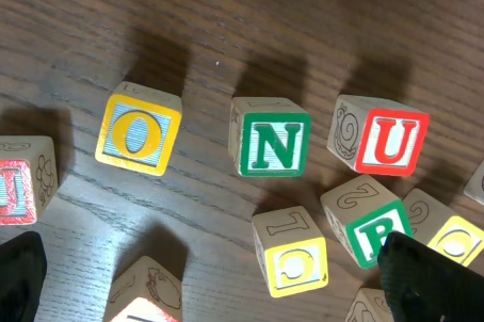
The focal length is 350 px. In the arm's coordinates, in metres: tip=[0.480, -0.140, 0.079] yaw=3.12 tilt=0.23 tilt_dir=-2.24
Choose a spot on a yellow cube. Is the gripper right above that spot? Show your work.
Yellow cube: pixel (144, 110)
Spot straight below the gripper: (184, 151)
Gap right in the image ~ -0.018 m
Gap up in the image ~ 0.029 m
Image right, in the arm's axes = (cos(yaw), sin(yaw)) = (cos(3.12), sin(3.12)) = (-1.000, 0.022)
Image up, in the arm's axes = (-sin(yaw), cos(yaw)) = (-0.022, -1.000)
Move = gap right * image right + gap up * image up = -0.018 * (-1.000, 0.022) + 0.029 * (-0.022, -1.000) = (0.017, -0.029) m
Target = tip + move = (0.480, -0.140) + (0.017, -0.029) = (0.497, -0.169) m
Length of the move = sqrt(0.017**2 + (-0.029)**2) = 0.034 m
Lined up (within 0.02 m)? 0.034 >= 0.02, so no
